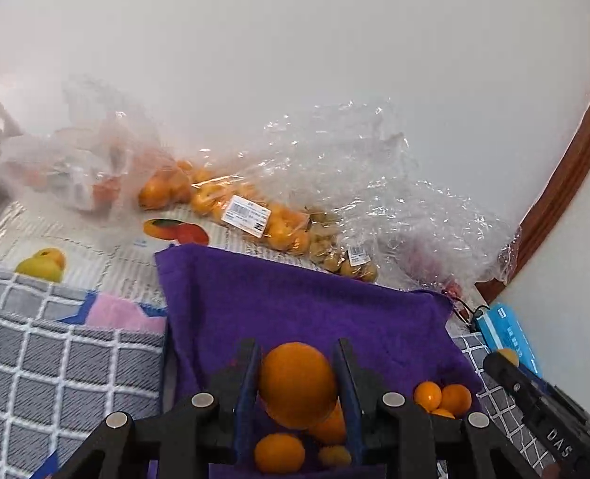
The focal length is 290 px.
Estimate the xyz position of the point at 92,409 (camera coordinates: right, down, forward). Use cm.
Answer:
(-14.0, 11.1, 13.5)

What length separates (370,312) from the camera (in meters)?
0.34

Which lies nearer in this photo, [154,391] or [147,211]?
[154,391]

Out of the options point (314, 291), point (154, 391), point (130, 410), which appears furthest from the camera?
point (314, 291)

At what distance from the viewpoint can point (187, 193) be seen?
36.4cm

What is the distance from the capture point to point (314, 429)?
0.572ft

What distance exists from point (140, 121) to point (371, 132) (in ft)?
0.85

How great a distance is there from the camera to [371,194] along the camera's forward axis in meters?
0.39

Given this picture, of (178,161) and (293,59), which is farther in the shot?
(178,161)

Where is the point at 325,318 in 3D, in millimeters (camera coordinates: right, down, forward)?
(33, 85, 302)

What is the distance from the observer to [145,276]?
0.825ft

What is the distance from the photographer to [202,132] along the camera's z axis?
37.5cm

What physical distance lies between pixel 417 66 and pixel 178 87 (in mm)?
347

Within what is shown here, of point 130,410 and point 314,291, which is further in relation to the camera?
point 314,291

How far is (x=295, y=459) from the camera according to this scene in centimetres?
14.5

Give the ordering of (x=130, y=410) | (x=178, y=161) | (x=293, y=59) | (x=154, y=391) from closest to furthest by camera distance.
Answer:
1. (x=130, y=410)
2. (x=154, y=391)
3. (x=293, y=59)
4. (x=178, y=161)

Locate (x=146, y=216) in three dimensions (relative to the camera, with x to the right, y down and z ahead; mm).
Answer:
(-179, -31, 317)

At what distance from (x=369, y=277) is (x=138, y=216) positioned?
313 millimetres

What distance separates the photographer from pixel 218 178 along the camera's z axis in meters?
0.36

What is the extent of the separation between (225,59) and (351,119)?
0.19 metres

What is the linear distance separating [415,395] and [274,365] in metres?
0.23

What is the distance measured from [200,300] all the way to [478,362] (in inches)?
15.91

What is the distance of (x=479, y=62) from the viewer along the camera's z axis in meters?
0.34
